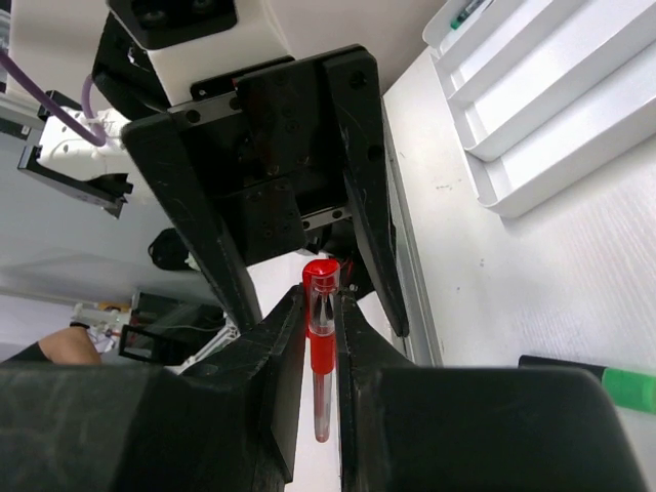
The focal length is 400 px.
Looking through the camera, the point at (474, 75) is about 49.1 cm away.
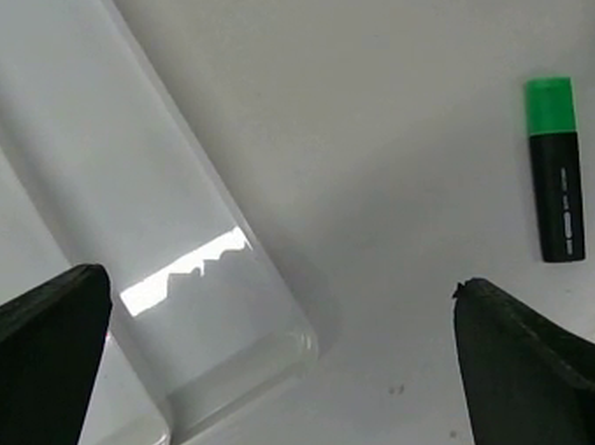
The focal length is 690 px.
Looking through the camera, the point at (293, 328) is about 37.3 cm away.
